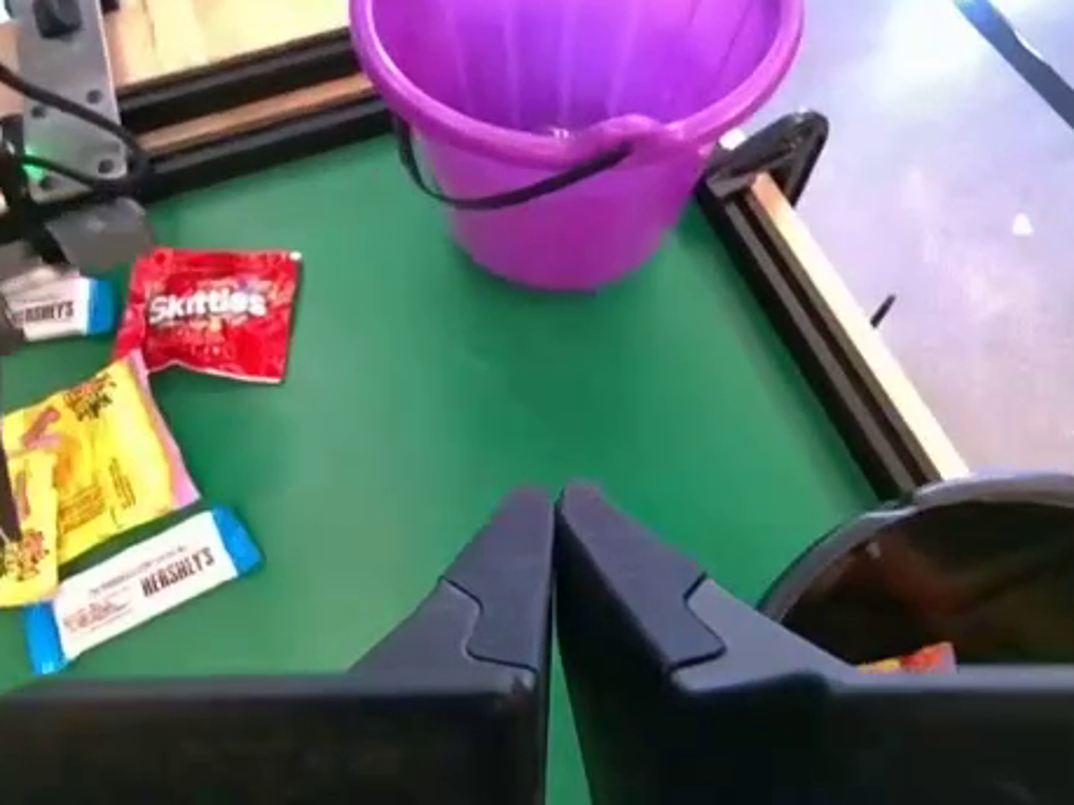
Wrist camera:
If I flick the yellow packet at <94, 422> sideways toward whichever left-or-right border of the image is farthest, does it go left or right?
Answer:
right
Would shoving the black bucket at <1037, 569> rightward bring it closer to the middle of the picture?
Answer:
no
